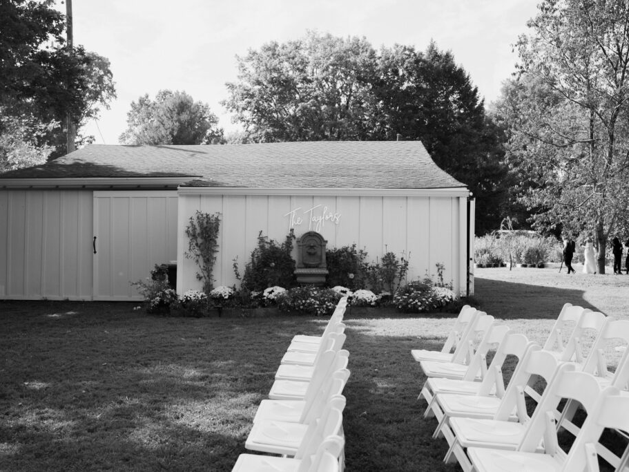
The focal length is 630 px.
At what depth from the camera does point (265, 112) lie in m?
41.4

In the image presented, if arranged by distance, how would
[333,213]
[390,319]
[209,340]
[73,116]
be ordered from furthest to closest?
[73,116], [333,213], [390,319], [209,340]

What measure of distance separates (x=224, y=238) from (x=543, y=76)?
529 inches

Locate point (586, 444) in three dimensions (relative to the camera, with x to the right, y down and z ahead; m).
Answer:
(1.16, 0.89, 2.70)

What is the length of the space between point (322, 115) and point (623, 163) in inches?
903

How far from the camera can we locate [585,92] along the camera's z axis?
20.6m

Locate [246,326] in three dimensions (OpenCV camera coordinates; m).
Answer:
(-1.16, 1.56, 10.75)

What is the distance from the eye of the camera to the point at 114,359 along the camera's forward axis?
775 centimetres

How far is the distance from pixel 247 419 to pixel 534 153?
63.6ft

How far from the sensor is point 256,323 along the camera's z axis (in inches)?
437

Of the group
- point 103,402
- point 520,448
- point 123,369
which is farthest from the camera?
point 123,369

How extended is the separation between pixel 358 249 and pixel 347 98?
96.6ft

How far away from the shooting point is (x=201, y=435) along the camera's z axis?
4.88 metres

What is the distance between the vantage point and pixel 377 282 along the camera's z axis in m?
13.5

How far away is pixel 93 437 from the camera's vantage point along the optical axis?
4794 mm

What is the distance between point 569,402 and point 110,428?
3.46 m

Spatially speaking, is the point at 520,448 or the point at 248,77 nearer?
the point at 520,448

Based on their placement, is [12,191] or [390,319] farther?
[12,191]

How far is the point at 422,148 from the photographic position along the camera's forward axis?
18.8 m

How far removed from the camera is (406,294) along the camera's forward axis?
41.8 feet

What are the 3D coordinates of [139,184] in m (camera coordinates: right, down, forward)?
(-4.23, -1.24, 15.09)

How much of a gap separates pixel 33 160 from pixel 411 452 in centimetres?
3196

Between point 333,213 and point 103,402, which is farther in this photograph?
point 333,213
